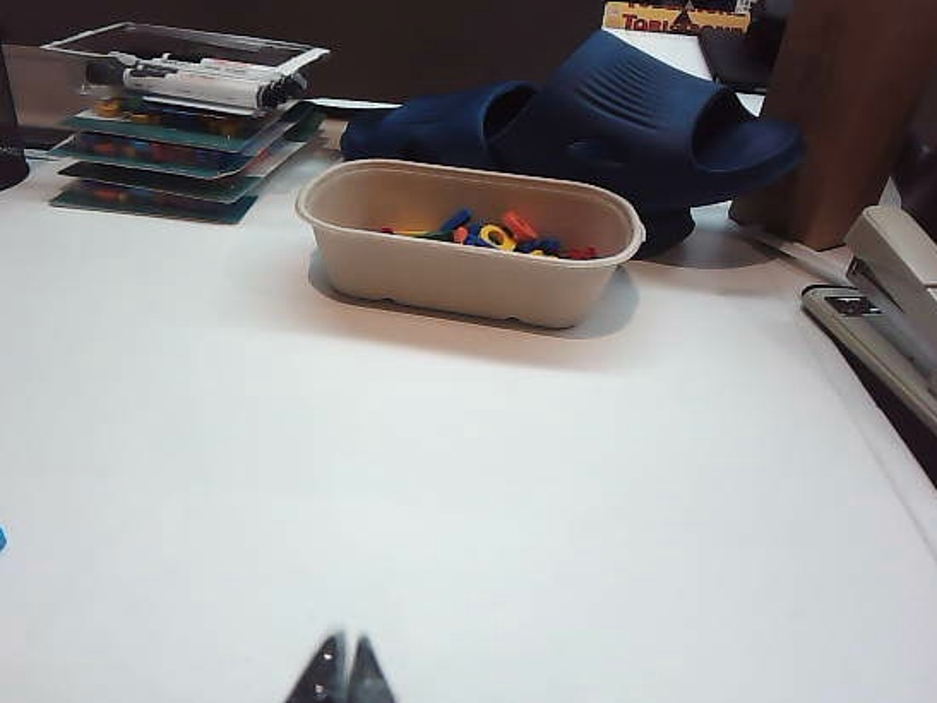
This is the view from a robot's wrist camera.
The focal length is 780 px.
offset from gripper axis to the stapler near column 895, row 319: Right by 24.7 centimeters and down by 12.0 centimeters.
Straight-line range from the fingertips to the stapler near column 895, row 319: 39.9 centimeters.
